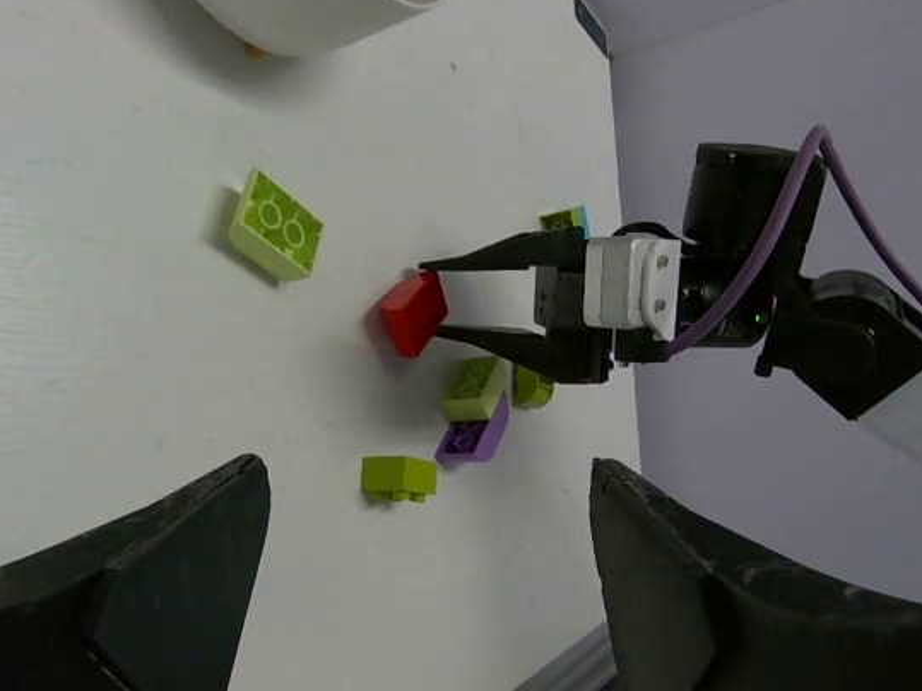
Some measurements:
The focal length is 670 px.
From the camera's view, which way should the red lego at 416,308 be slid if it is meant to get closer to the lime brick at 276,231 sideways: right or left?

left

To swap the places of the red lego at 416,308 and the lime brick at 276,231, which way in the image must the lime brick at 276,231 move, left or right?

right

